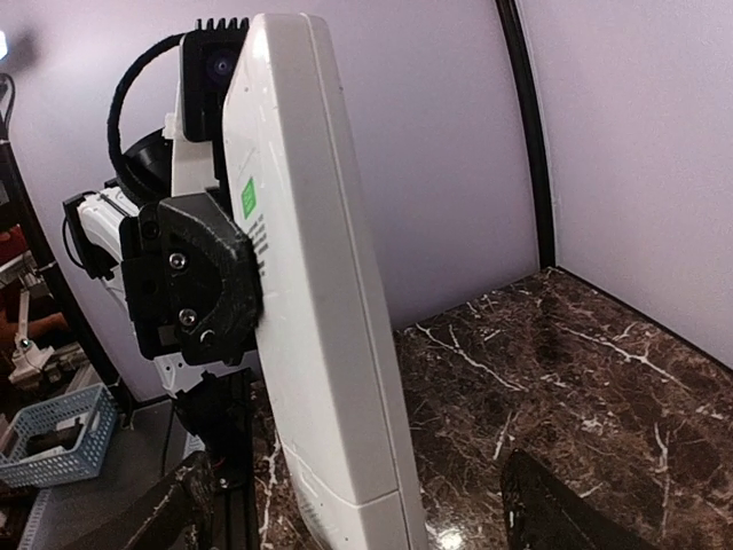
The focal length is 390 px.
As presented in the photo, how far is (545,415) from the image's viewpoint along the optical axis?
0.48m

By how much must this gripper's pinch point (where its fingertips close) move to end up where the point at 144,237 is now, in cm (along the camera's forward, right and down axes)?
(5.3, -8.8, -6.8)

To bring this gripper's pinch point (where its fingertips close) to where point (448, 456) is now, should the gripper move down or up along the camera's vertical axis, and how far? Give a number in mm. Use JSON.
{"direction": "down", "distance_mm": 187}

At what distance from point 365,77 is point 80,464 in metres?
0.88

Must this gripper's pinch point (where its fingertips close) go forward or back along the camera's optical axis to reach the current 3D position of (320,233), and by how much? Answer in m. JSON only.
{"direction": "back", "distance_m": 0.034}

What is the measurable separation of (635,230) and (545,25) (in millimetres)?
423

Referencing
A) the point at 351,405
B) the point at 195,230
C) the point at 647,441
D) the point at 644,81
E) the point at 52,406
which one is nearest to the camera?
the point at 351,405

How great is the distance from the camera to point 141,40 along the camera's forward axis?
51.4 centimetres

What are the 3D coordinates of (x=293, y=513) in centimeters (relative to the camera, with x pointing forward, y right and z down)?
(44.5, -8.1, 31.1)

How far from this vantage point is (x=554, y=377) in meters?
0.54

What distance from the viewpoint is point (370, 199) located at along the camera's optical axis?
72.9 centimetres

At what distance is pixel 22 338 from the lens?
0.95 meters

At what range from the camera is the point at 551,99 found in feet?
2.21

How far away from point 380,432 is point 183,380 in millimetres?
507

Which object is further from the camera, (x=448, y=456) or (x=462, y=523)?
(x=448, y=456)

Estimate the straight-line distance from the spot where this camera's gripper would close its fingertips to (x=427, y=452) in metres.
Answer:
0.45

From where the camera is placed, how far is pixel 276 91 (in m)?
0.06

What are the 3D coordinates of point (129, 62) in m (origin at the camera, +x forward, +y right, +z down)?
(0.522, -0.383, -0.362)

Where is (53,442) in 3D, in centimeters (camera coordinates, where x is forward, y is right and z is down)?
(61.1, -64.5, 35.5)

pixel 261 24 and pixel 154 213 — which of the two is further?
pixel 154 213

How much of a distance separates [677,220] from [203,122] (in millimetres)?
655

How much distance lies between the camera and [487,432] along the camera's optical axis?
0.49m

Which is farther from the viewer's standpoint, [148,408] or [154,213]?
[148,408]

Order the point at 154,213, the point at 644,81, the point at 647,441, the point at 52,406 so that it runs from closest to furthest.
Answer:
the point at 154,213
the point at 647,441
the point at 644,81
the point at 52,406

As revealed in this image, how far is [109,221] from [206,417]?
11.99 inches

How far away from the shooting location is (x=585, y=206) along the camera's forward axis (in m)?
0.69
